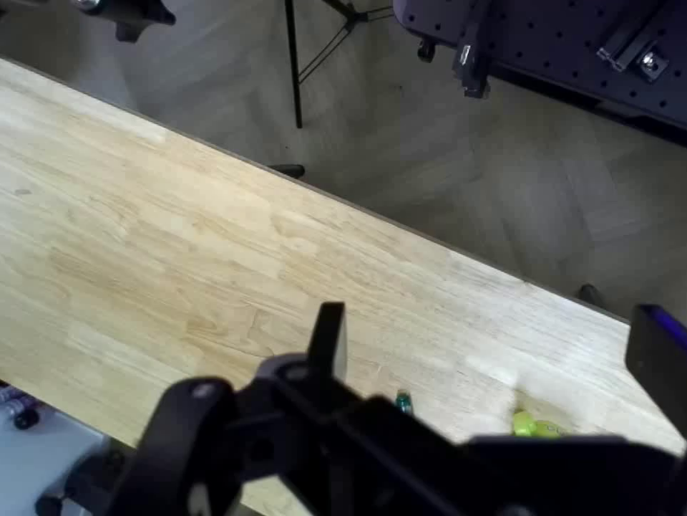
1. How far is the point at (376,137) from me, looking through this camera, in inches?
~56.5 inches
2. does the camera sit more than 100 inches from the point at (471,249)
no
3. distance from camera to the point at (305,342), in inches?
~29.9 inches
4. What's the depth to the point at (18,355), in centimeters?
~93.2 centimeters
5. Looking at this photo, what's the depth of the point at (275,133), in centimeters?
~152.9 centimeters
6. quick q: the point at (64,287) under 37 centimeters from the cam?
no
